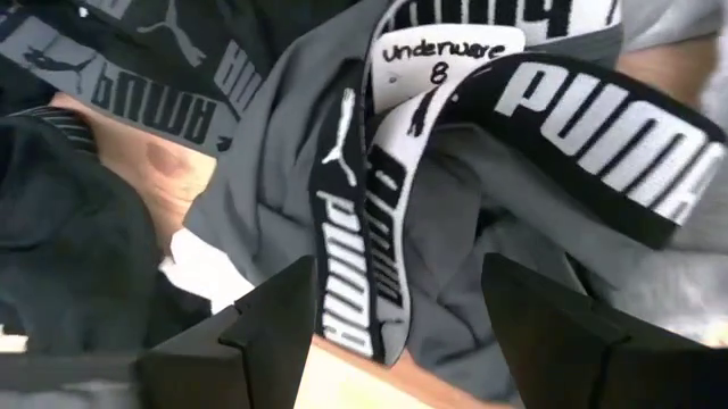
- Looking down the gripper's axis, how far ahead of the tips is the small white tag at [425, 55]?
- 4.4 centimetres
